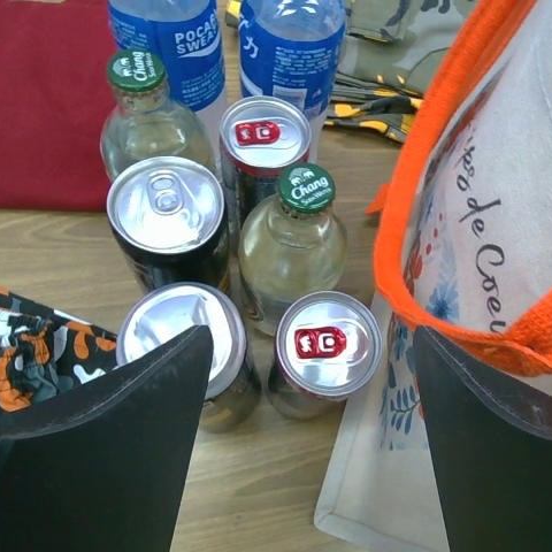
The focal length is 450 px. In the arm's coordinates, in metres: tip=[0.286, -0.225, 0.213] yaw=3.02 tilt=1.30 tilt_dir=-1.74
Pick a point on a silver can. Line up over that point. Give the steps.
Silver can: at (329, 342)
Going straight down, the gripper lands at: (290, 378)
Offset right in the picture ≈ 0.018 m
Offset up in the picture ≈ 0.018 m
Picture right, in the arm's axes = (cos(yaw), sin(yaw)) = (cos(3.02), sin(3.02)) = (-0.993, 0.121)
Picture up, in the arm's axes = (-sin(yaw), cos(yaw)) = (-0.121, -0.993)
Move = offset right · picture right + offset up · picture up = 0.018 · (-0.993, 0.121) + 0.018 · (-0.121, -0.993) = (-0.020, -0.016) m
Goal = tip + move = (0.286, -0.225) + (-0.020, -0.016) = (0.266, -0.241) m
Length of the move = √((-0.020)² + (-0.016)²) = 0.026 m
Lined up before the move (within 0.02 m)? 0.026 ≥ 0.02, so no
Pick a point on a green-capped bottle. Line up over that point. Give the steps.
Green-capped bottle: at (293, 250)
Going straight down, the gripper lands at: (290, 378)
Offset right in the picture ≈ 0.000 m
Offset up in the picture ≈ 0.067 m
Picture right, in the arm's axes = (cos(yaw), sin(yaw)) = (cos(3.02), sin(3.02)) = (-0.993, 0.121)
Picture up, in the arm's axes = (-sin(yaw), cos(yaw)) = (-0.121, -0.993)
Move = offset right · picture right + offset up · picture up = 0.000 · (-0.993, 0.121) + 0.067 · (-0.121, -0.993) = (-0.008, -0.067) m
Goal = tip + move = (0.286, -0.225) + (-0.008, -0.067) = (0.278, -0.292) m
Length of the move = √((-0.008)² + (-0.067)²) = 0.067 m
Lined up before the move (within 0.02 m)? 0.067 ≥ 0.02, so no
